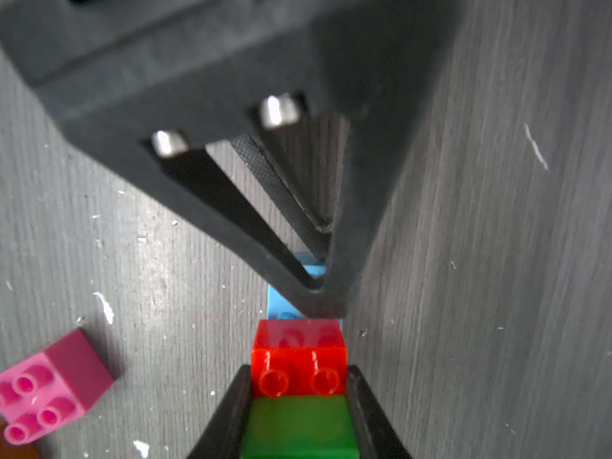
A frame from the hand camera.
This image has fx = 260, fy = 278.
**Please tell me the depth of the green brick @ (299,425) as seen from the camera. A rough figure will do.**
7 cm

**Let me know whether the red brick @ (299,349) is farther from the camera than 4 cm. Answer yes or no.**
yes

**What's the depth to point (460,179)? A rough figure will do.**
12 cm

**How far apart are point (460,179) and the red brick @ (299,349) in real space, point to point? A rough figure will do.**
10 cm

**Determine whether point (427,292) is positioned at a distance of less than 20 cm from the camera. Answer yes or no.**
yes

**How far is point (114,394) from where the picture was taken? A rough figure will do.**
13 cm

